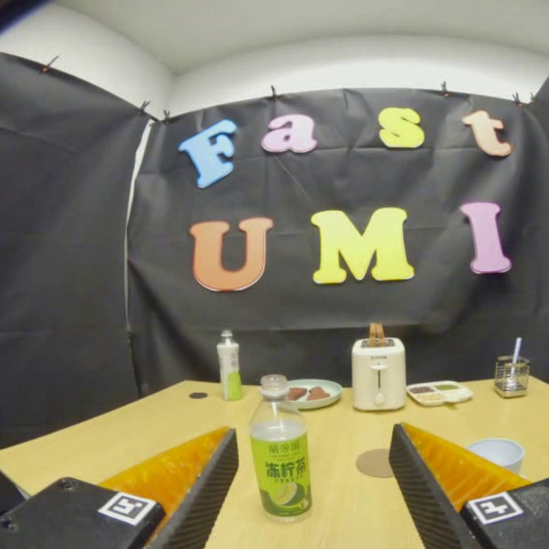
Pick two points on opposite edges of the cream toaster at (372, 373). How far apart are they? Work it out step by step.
Physical size: about 11.8 cm
Endpoints: (353, 374), (405, 373)
Size in the image = sqrt((405 - 353)^2 + (374 - 373)^2) = 52 px
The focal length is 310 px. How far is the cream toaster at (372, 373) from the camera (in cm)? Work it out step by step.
Distance = focal length * physical size / size in the image = 310 * 11.8 / 52 = 70.3 cm
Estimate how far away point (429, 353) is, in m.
0.969
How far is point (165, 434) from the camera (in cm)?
51.4
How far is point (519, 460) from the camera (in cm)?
24.4
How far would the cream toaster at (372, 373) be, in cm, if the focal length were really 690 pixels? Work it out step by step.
Distance = focal length * physical size / size in the image = 690 * 11.8 / 52 = 156.6 cm
